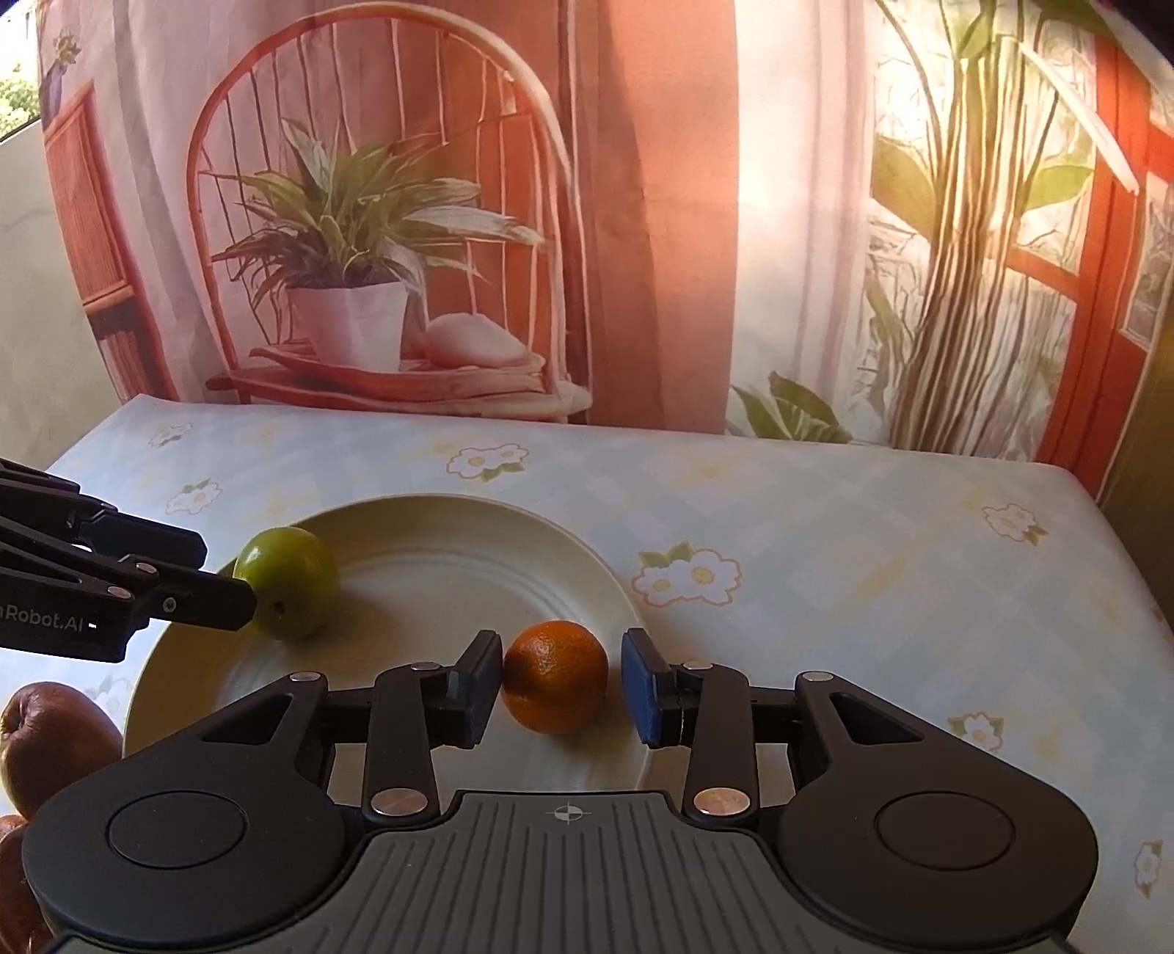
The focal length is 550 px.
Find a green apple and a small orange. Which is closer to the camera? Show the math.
Green apple: pixel (291, 571), depth ~ 19.0 cm
Small orange: pixel (556, 667), depth ~ 15.4 cm
Compare the depths: 15.4 < 19.0
Closer to the camera: small orange
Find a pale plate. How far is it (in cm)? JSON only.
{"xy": [434, 568], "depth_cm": 22.9}
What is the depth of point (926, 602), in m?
0.199
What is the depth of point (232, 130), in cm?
33.2
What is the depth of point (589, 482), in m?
0.284
